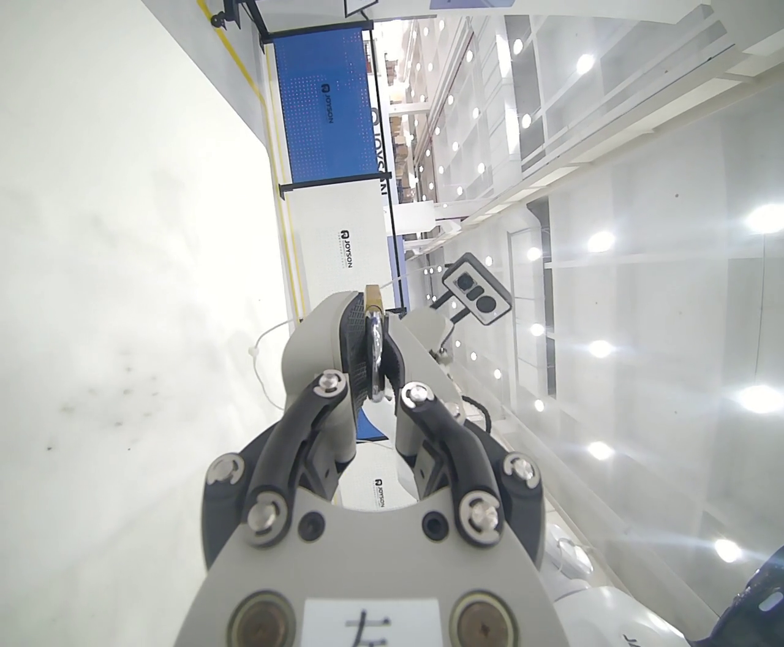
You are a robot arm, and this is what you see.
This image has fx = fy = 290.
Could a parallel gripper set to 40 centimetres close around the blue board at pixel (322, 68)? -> no
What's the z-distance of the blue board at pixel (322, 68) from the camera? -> 259.1 centimetres
